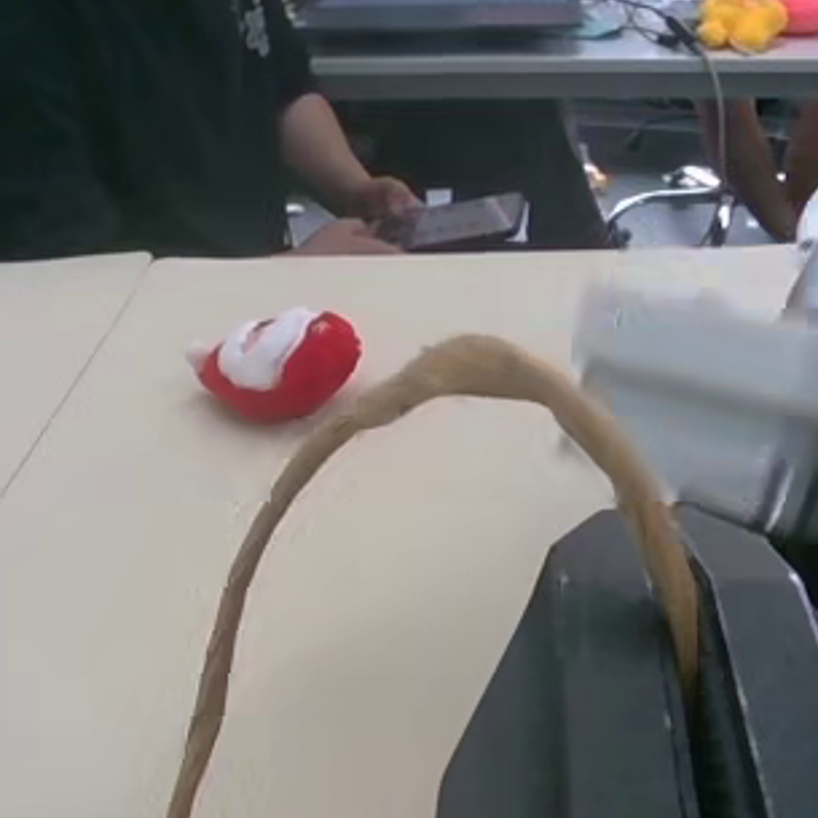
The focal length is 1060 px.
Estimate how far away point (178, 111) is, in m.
0.912
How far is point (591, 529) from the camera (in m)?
0.084
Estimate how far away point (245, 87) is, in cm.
94.7
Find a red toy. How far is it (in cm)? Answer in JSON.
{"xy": [280, 366], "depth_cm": 50.8}
